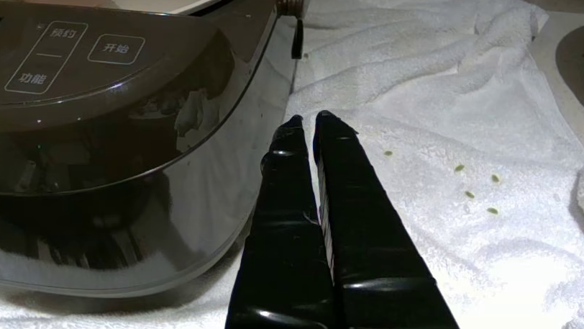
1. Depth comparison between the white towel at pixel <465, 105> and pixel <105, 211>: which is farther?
The white towel at pixel <465, 105> is further.
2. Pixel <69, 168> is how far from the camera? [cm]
It's about 16.8 cm away.
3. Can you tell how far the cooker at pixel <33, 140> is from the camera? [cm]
Close to 15.9 cm.
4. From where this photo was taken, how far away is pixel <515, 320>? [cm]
Looks like 33.0 cm.
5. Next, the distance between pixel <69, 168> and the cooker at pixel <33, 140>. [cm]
approx 1.6 cm
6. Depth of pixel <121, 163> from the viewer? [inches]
Close to 6.8 in.
